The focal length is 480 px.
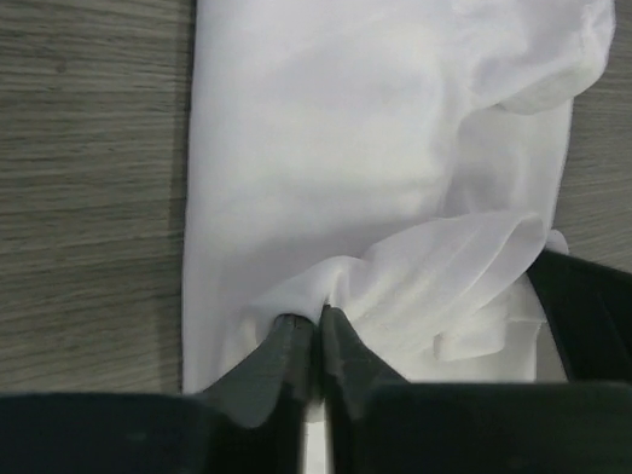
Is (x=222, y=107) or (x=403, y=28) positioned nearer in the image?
(x=222, y=107)

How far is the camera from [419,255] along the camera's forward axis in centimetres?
17.7

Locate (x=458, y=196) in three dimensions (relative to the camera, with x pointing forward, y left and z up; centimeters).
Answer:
(21.8, -6.6, 1.8)

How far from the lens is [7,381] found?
0.141 meters

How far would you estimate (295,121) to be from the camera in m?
0.164

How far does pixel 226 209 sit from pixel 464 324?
11.4 cm

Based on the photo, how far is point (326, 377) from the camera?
85mm

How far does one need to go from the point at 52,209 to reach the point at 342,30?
111 mm

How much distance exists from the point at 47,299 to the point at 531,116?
0.732 feet

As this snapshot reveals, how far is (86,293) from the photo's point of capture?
0.489ft

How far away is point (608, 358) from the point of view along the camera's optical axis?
187 millimetres

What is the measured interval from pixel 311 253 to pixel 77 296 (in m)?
0.079

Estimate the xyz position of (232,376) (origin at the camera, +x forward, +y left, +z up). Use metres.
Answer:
(0.085, 0.015, -0.025)

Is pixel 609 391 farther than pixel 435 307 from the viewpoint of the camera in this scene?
No

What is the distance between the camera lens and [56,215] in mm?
141

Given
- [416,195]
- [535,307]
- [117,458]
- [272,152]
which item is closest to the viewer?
[117,458]

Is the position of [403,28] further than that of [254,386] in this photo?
Yes

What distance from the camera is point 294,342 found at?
0.104m

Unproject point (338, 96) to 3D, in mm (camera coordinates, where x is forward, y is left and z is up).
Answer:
(170, -8, 50)

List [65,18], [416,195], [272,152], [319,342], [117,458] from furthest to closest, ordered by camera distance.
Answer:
[416,195]
[272,152]
[65,18]
[319,342]
[117,458]

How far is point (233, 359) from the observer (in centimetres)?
16.9

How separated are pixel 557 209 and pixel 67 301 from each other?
25.7cm

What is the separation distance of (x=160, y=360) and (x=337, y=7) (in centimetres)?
13.7
